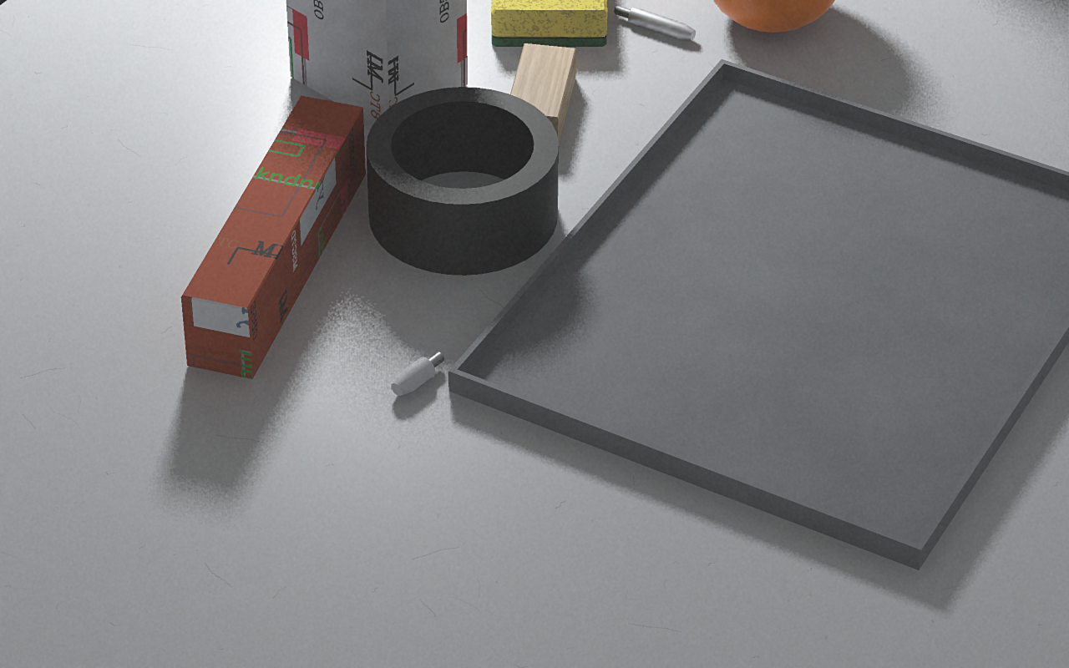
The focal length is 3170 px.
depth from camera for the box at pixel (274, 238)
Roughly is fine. 5 feet
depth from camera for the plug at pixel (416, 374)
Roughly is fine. 5 feet
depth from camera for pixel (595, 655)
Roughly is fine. 5 feet
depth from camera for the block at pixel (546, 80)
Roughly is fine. 6 feet
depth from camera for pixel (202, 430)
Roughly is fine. 5 feet
